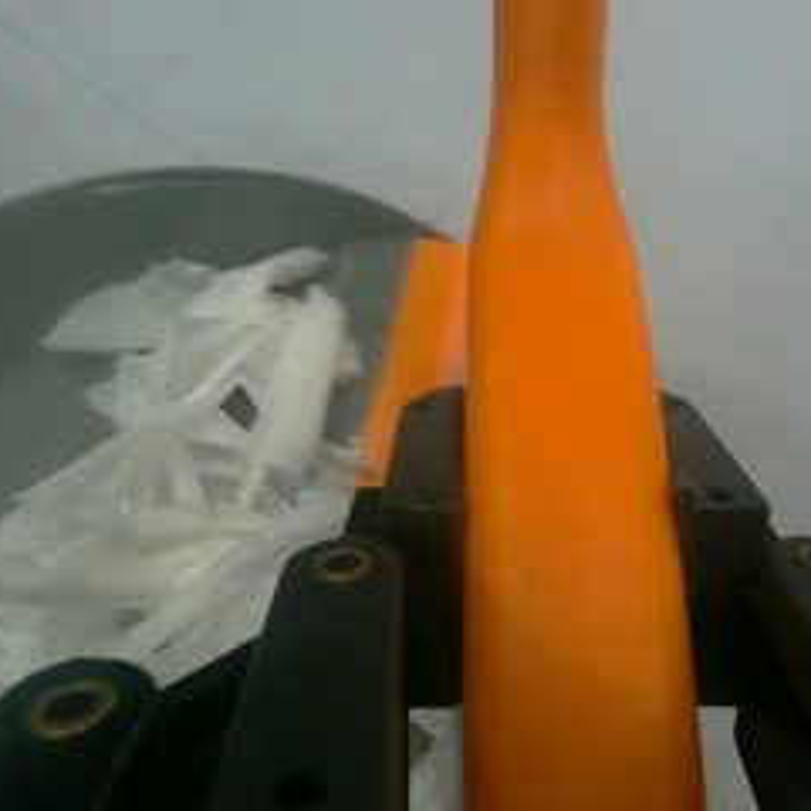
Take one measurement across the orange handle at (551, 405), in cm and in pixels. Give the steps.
Actual span ≈ 2.2 cm
Opposite edges: (469, 408), (658, 403)
Span in the image = √((658 - 469)² + (408 - 403)²) = 189 px
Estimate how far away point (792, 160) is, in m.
0.19
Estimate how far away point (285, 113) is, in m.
0.23
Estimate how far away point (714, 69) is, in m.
0.21
